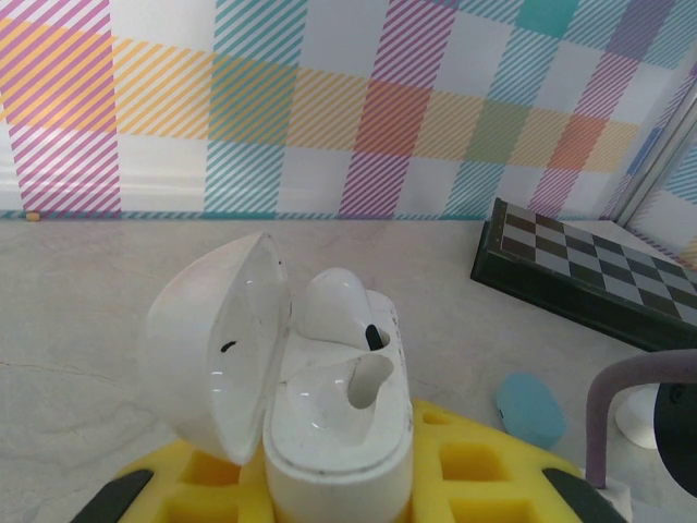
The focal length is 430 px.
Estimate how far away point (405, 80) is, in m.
0.506
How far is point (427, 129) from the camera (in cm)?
55.7
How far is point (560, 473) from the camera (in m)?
0.059
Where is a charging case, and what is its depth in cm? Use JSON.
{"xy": [233, 376], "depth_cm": 5.7}
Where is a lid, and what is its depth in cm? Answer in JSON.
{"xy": [211, 343], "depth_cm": 5.2}
